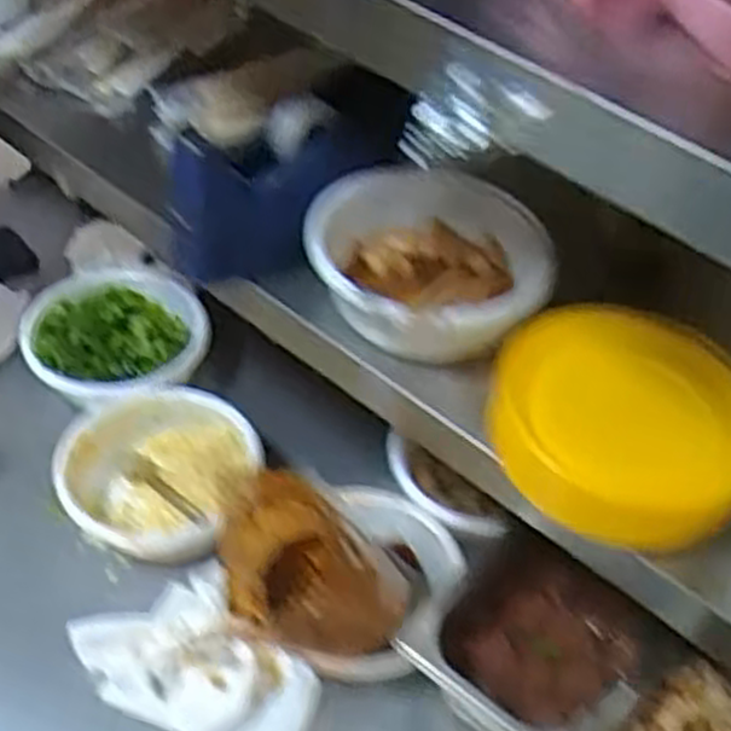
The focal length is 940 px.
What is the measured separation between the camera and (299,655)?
0.710 metres

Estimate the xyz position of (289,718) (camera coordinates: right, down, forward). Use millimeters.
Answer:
(-60, 280, 720)

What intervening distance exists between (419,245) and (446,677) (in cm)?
32.8

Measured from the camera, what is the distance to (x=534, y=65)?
1.477 ft

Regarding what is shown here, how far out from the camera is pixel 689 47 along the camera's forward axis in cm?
46.8

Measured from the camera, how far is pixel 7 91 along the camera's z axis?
35.87 inches

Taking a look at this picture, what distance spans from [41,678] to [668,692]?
0.516 m

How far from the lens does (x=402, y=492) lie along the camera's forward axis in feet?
2.691

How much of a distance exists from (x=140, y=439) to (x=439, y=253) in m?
0.343

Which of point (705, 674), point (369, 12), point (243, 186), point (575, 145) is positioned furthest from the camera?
point (243, 186)

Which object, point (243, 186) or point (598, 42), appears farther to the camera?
point (243, 186)

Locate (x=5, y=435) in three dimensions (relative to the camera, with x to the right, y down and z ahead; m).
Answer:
(-0.362, 0.075, 0.979)

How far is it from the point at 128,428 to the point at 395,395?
0.341m

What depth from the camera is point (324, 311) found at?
0.691 meters

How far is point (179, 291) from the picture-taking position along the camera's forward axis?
3.320 ft

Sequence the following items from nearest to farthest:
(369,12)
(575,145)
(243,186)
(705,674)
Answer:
(575,145), (369,12), (705,674), (243,186)

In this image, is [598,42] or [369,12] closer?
[598,42]

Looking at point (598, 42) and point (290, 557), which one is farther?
point (290, 557)

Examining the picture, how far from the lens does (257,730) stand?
2.317 feet

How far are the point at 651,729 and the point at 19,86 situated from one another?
0.767 m

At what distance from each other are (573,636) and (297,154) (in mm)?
431

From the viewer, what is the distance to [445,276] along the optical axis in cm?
71.8

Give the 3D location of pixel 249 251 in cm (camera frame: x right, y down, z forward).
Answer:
(-8.4, -8.0, 72.1)
